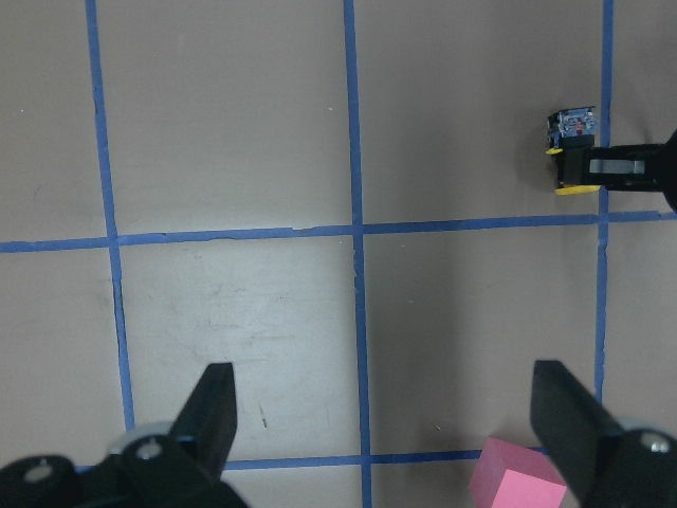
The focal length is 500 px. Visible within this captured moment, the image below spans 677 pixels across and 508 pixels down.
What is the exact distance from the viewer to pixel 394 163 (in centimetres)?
47.4

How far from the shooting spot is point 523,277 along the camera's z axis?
489mm

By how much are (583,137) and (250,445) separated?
43.8cm

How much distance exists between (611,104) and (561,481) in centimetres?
35.8

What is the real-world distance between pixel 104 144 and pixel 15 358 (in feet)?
0.765

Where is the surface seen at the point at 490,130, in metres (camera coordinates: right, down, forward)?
(0.136, -0.116, 0.472)

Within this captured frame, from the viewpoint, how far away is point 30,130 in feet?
1.529

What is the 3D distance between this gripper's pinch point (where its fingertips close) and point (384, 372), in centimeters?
35.1

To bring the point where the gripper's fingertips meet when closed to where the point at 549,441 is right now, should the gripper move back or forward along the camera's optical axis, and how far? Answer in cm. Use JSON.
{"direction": "back", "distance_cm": 2.8}

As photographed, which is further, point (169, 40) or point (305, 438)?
point (305, 438)

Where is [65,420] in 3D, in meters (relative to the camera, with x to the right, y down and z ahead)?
(-0.287, 0.171, 0.502)

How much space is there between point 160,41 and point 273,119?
0.125m

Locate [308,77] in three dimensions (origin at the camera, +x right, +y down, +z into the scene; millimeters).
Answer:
(-36, -164, 463)

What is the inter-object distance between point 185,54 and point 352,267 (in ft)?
0.832

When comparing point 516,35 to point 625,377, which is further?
point 625,377

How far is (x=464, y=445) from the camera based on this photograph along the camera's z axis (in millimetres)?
510

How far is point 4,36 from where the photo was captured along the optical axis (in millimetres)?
456

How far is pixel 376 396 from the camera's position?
502 millimetres

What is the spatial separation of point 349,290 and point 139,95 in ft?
0.891

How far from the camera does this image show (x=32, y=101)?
463mm

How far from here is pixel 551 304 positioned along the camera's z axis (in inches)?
19.40

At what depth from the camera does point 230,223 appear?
0.479 meters

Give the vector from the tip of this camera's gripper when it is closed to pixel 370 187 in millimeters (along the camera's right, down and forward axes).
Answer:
(11, -101, 317)

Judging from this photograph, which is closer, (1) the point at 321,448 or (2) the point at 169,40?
(2) the point at 169,40

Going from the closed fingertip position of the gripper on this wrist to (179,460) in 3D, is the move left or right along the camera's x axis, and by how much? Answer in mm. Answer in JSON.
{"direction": "left", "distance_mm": 44}
